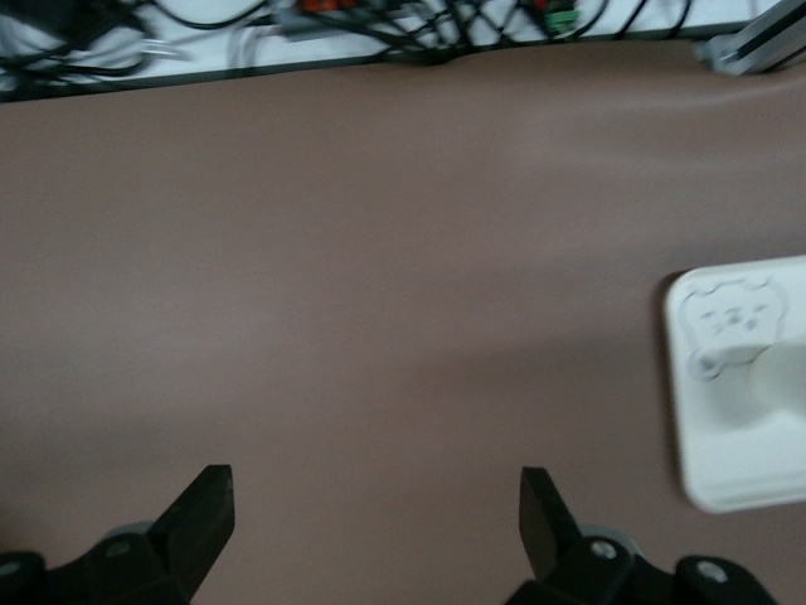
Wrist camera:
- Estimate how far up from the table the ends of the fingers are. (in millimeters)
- about 271 millimetres
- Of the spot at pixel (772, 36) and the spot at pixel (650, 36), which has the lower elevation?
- the spot at pixel (650, 36)
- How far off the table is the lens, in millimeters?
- about 436 millimetres
